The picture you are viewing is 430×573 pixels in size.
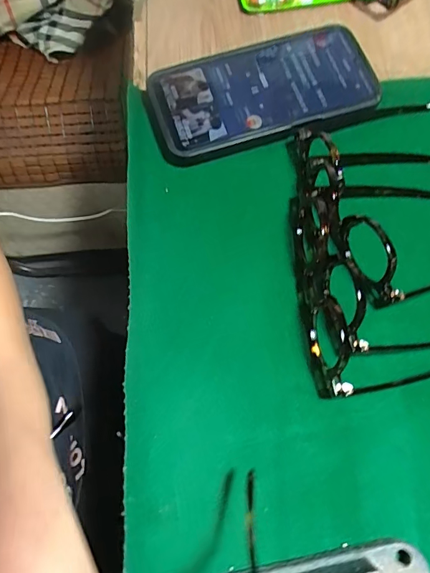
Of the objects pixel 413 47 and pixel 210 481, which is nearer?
pixel 210 481

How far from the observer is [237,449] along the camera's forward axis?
25.0 cm

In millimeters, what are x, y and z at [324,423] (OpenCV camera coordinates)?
(65, 82, 256)

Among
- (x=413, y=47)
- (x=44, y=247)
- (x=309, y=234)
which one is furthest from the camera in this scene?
(x=44, y=247)

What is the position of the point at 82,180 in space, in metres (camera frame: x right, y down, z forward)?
(-0.265, -0.213, 0.860)

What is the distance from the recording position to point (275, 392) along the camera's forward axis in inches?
10.35

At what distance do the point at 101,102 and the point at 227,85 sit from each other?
56.1 cm

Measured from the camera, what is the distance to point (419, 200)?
11.91 inches

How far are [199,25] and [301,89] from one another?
0.126 metres

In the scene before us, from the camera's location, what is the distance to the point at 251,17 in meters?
0.376

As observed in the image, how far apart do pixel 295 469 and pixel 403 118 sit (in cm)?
26.4

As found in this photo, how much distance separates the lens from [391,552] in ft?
0.738

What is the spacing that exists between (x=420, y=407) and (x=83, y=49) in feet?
2.956

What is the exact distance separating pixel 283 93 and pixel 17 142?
0.676 metres

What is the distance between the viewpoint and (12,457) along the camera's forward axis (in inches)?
5.72

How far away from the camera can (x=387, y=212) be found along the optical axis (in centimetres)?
30.8

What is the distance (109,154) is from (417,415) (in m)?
0.730

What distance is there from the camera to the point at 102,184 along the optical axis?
87.3 cm

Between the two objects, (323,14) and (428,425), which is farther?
(323,14)

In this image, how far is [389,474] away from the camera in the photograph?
246 millimetres

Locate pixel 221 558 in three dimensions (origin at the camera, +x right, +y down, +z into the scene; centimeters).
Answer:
(0.4, 14.8, 23.4)

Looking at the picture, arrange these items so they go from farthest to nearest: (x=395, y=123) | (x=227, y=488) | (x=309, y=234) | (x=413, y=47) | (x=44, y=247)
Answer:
1. (x=44, y=247)
2. (x=413, y=47)
3. (x=395, y=123)
4. (x=309, y=234)
5. (x=227, y=488)

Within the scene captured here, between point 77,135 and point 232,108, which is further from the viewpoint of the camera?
point 77,135
